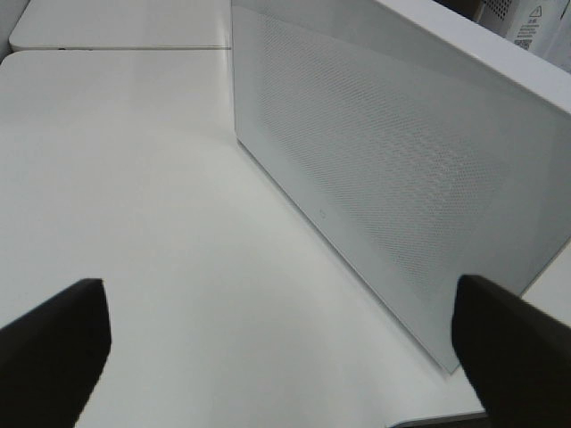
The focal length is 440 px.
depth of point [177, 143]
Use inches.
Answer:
21.0 inches
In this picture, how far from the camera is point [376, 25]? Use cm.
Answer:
27.8 centimetres
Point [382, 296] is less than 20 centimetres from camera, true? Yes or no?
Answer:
no
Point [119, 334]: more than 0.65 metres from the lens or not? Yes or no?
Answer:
no
